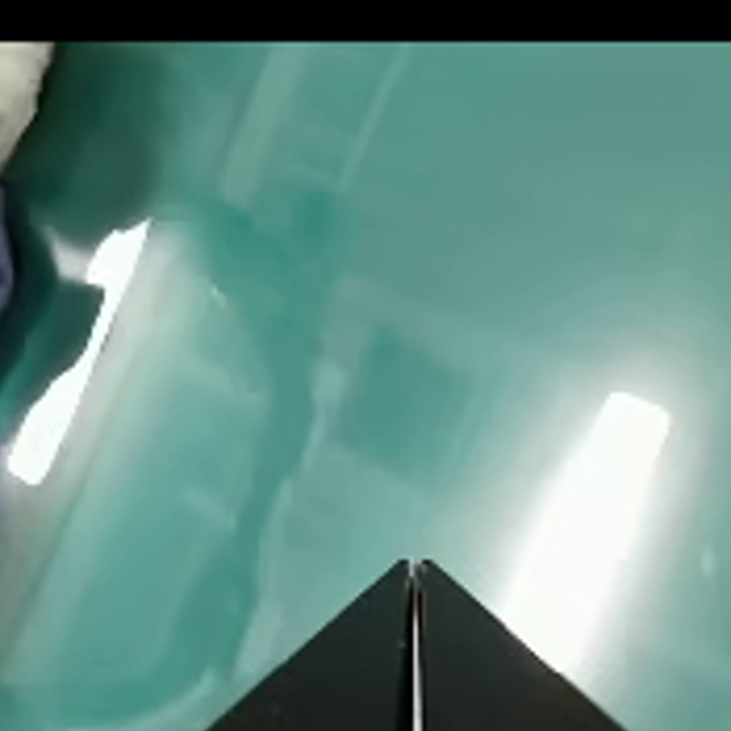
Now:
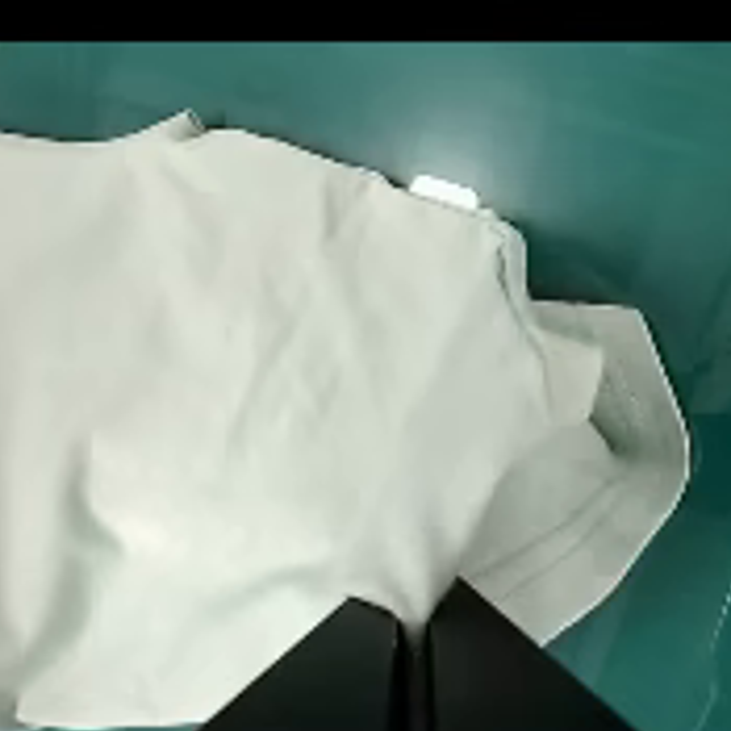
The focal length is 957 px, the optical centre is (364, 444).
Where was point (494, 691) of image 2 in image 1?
on the gripper
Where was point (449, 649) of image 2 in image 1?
on the gripper
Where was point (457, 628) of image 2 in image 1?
on the gripper
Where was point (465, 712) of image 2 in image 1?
on the gripper
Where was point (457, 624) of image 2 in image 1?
on the gripper
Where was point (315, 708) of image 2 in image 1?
on the gripper
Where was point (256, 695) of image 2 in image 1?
on the gripper
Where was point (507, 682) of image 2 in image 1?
on the gripper
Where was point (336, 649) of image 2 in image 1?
on the gripper
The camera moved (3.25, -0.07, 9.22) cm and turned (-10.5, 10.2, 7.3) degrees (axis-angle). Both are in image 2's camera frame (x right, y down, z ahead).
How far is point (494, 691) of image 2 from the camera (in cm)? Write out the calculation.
Match in image 1: it moves with the camera, so can't triangulate
Estimated depth ≈ 11.5 cm
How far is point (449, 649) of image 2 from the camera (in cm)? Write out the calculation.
Match in image 1: it moves with the camera, so can't triangulate
Estimated depth ≈ 12.9 cm
